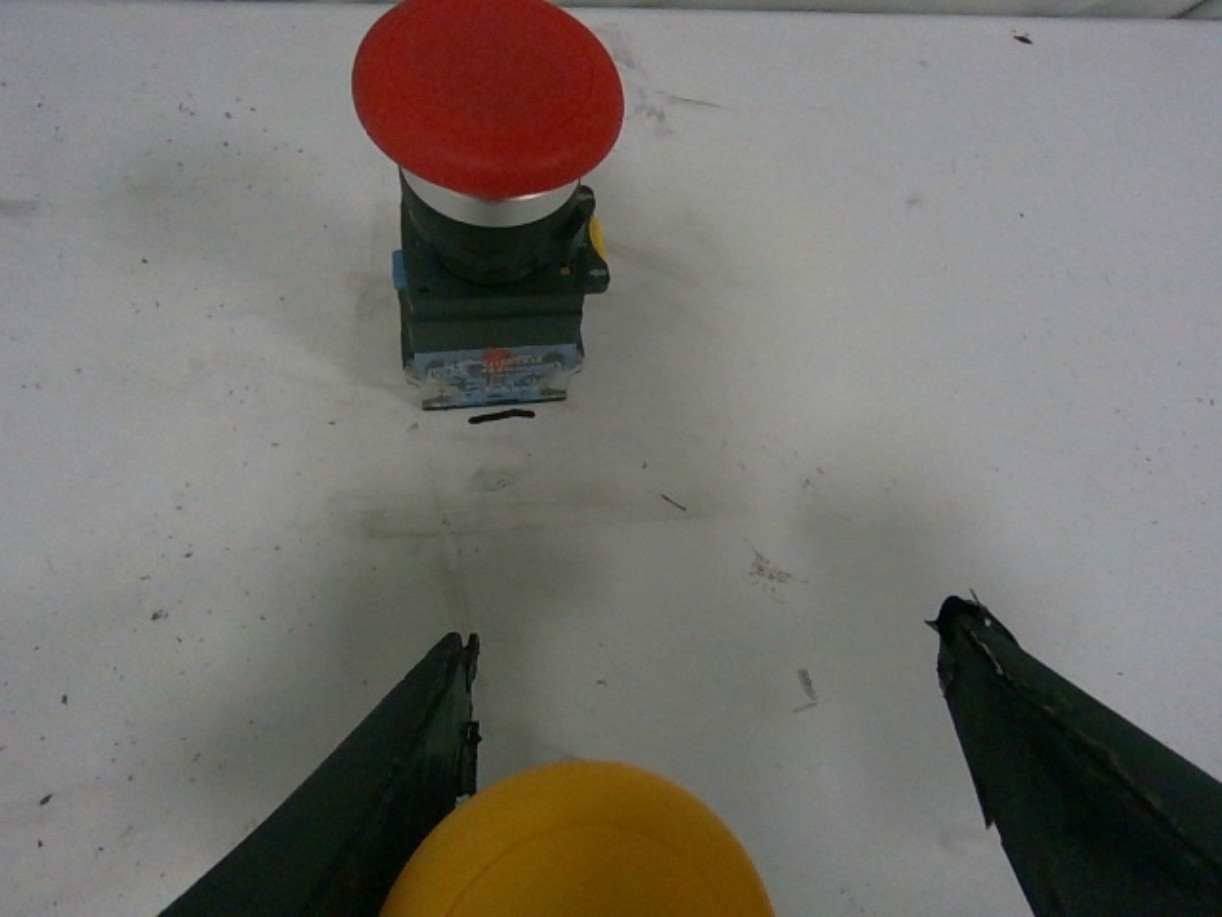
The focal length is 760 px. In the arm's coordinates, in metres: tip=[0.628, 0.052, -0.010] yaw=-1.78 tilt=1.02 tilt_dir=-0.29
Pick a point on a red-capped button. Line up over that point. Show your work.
Red-capped button: at (489, 96)
Going straight down, the gripper lands at: (615, 712)
Offset right in the picture ≈ -0.030 m
Offset up in the picture ≈ 0.069 m
Picture right, in the arm's axes = (cos(yaw), sin(yaw)) = (cos(-1.78), sin(-1.78)) = (-0.208, -0.978)
Picture up, in the arm's axes = (-sin(yaw), cos(yaw)) = (0.978, -0.208)
Move = offset right * picture right + offset up * picture up = -0.030 * (-0.208, -0.978) + 0.069 * (0.978, -0.208) = (0.074, 0.015) m
Target = tip + move = (0.628, 0.052) + (0.074, 0.015) = (0.702, 0.067) m
Distance to move = sqrt(0.074^2 + 0.015^2) = 0.076 m
Already lined up (within 0.02 m)? 0.076 >= 0.02, so no
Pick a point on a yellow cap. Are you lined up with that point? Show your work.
Yellow cap: at (592, 839)
Going straight down, the gripper lands at: (615, 712)
Offset right in the picture ≈ -0.013 m
Offset up in the picture ≈ -0.025 m
Picture right, in the arm's axes = (cos(yaw), sin(yaw)) = (cos(-1.78), sin(-1.78)) = (-0.208, -0.978)
Picture up, in the arm's axes = (-sin(yaw), cos(yaw)) = (0.978, -0.208)
Move = offset right * picture right + offset up * picture up = -0.013 * (-0.208, -0.978) + (-0.025) * (0.978, -0.208) = (-0.022, 0.018) m
Target = tip + move = (0.628, 0.052) + (-0.022, 0.018) = (0.606, 0.070) m
Distance to move = sqrt((-0.022)^2 + 0.018^2) = 0.028 m
Lined up (within 0.02 m)? 0.028 >= 0.02, so no
